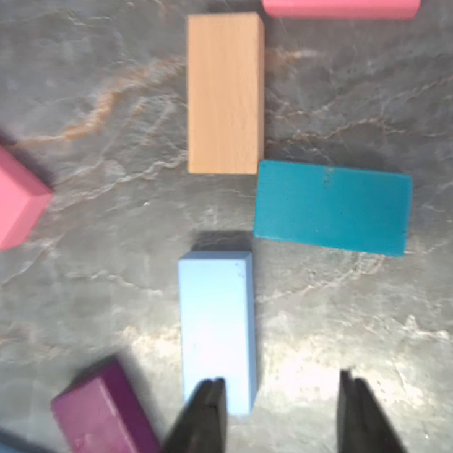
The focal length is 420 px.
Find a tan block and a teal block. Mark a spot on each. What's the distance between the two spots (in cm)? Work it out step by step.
Tan block: pixel (223, 36), depth ≈ 16.7 cm
Teal block: pixel (326, 207), depth ≈ 16.3 cm
Difference across the image ≈ 7.5 cm
Depth difference = 16.7 - 16.3 = 0.4 cm
Distance = √(difference across the image² + depth difference²) = √(7.5² + 0.4²) = 7.5 cm
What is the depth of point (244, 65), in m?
0.166
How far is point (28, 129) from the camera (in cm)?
19.4
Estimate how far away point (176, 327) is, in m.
0.188
